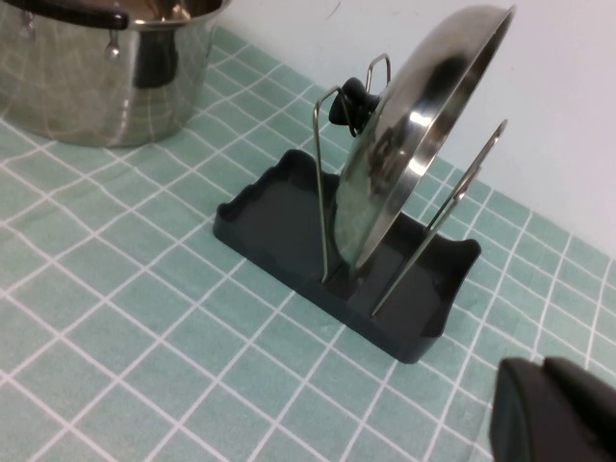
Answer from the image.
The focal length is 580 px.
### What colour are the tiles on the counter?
Pale green with light grout lines

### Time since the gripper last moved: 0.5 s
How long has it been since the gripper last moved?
It has been 0.5 s since the gripper last moved.

### Point (337,222) or the rack at (280,217), which one's closer?
Point (337,222).

### How far does the camera sit from point (341,70)? Report lengths in inches.
Approximately 26.9 inches.

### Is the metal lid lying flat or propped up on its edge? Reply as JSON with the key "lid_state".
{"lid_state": "propped up on its edge"}

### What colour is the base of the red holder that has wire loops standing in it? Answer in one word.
Black

